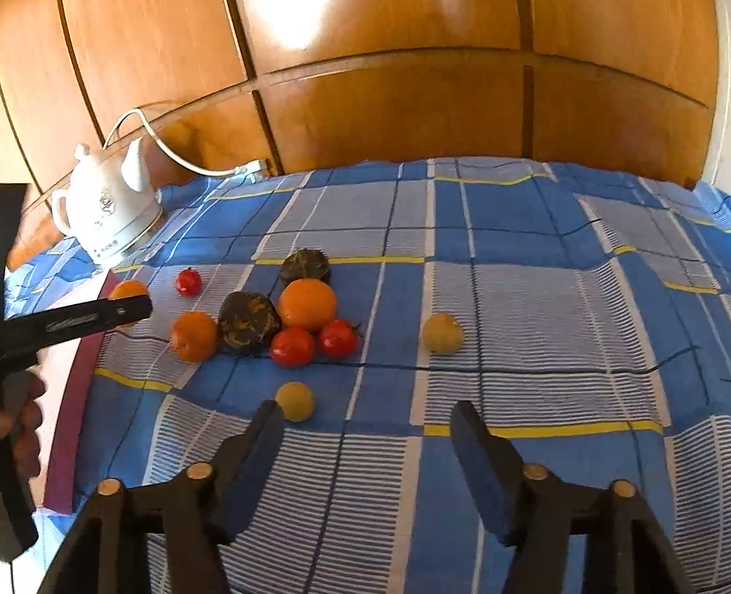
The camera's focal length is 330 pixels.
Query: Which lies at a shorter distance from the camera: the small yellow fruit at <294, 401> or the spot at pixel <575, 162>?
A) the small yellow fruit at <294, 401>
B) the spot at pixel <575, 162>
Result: A)
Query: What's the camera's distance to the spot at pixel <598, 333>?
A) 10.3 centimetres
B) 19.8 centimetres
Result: B)
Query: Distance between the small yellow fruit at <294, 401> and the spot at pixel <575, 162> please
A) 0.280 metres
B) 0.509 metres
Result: B)
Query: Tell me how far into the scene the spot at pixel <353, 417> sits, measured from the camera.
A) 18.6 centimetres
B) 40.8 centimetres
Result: A)
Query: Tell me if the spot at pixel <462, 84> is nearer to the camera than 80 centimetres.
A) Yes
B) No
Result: A)
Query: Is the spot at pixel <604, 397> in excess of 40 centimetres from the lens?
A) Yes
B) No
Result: B)
